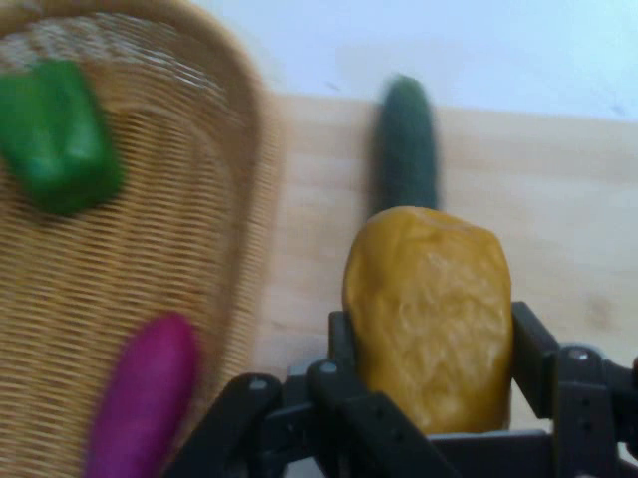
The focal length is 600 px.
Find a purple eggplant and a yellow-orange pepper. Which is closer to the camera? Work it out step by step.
Purple eggplant: pixel (146, 397), depth ≈ 29.8 cm
Yellow-orange pepper: pixel (428, 313), depth ≈ 16.2 cm
Comparison: 16.2 < 29.8
Answer: yellow-orange pepper
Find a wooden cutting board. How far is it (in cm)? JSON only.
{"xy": [558, 198], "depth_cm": 36.8}
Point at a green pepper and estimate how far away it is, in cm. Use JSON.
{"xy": [58, 134], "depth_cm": 35.2}
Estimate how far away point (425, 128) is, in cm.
37.7
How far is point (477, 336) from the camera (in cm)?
16.1
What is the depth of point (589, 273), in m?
0.35
